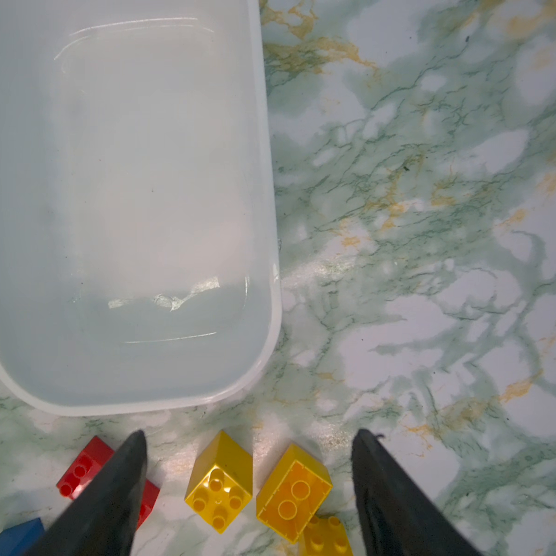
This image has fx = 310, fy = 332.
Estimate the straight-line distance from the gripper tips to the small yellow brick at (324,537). 3.8 centimetres
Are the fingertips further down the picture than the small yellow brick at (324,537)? no
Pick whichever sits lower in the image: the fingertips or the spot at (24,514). the spot at (24,514)
